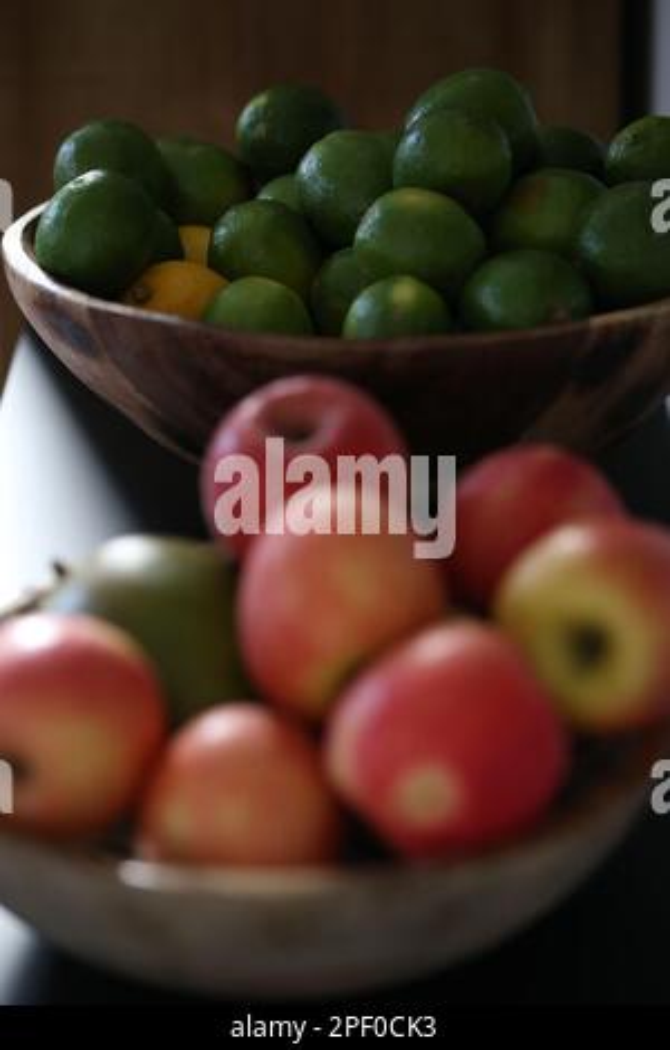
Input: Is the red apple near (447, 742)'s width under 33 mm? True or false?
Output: false
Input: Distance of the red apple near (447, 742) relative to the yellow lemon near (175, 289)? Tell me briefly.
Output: It comes to 462 mm.
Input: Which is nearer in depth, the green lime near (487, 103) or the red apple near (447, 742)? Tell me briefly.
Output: The red apple.
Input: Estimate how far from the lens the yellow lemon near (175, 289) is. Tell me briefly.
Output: About 1182 mm.
